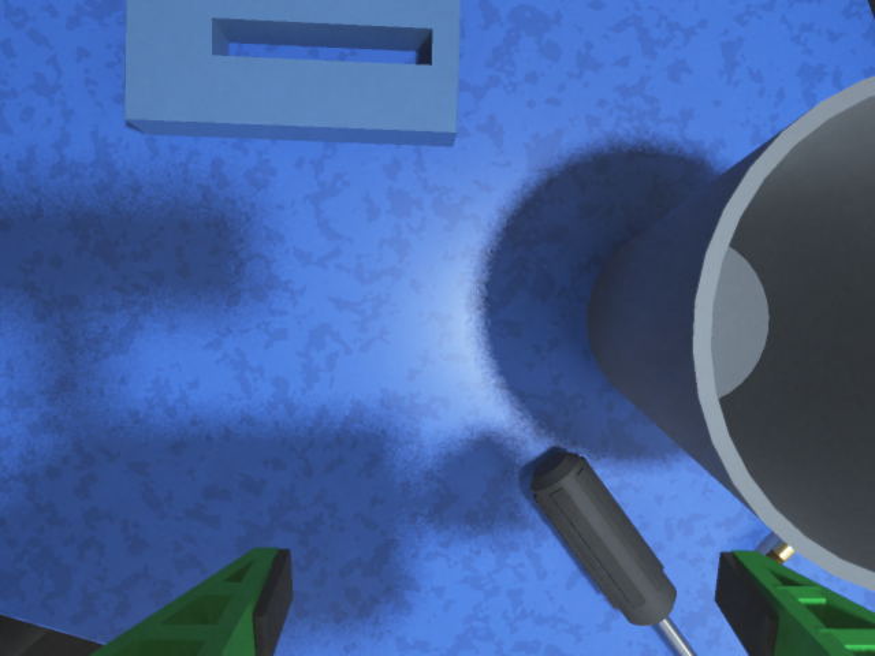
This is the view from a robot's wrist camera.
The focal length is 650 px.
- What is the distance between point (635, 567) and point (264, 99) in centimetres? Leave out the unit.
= 18.2
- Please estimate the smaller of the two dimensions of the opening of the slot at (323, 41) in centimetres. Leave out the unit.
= 1.1
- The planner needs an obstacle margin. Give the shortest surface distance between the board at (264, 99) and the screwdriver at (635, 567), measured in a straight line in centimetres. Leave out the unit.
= 10.6
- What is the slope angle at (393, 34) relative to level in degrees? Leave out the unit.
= 90
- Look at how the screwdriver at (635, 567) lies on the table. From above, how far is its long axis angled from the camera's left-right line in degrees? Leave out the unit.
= 54
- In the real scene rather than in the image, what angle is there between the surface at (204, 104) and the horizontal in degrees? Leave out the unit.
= 0
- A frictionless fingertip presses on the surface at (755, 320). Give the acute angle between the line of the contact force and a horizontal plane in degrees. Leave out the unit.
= 90
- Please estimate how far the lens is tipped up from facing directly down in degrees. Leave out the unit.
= 3
